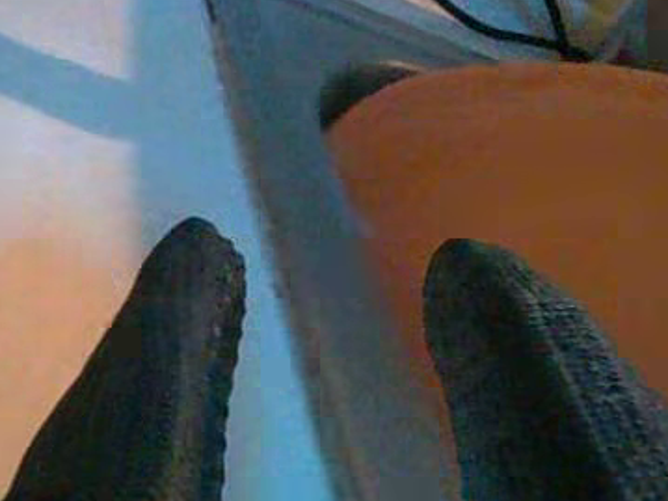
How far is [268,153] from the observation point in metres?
0.232

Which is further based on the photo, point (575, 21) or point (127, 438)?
point (575, 21)

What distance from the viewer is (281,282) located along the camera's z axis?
0.190 metres

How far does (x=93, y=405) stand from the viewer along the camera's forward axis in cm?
6.7

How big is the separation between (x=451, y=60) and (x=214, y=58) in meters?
0.156

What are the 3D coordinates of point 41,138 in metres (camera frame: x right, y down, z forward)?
(-0.075, -0.028, 0.184)

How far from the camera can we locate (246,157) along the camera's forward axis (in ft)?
0.743

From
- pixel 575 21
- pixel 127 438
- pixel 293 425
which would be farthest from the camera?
pixel 575 21

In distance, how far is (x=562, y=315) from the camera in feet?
0.260

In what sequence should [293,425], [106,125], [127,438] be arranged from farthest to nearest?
[106,125]
[293,425]
[127,438]

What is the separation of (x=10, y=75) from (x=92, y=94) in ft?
0.076

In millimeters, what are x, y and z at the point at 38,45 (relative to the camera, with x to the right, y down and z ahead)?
(-88, -60, 213)

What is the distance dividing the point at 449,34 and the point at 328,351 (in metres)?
0.282

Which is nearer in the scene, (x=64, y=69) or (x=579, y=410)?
(x=579, y=410)

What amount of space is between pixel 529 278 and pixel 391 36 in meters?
0.296

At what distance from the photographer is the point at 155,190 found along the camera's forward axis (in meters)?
0.191

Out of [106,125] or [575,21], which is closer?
[106,125]

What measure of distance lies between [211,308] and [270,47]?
223 millimetres

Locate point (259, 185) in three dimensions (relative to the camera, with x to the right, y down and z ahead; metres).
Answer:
(-0.022, -0.019, 0.218)

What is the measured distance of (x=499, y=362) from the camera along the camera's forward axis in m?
0.080

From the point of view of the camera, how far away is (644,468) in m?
0.063

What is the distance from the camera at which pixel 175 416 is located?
6.6 centimetres

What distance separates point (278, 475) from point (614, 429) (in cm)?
8.8
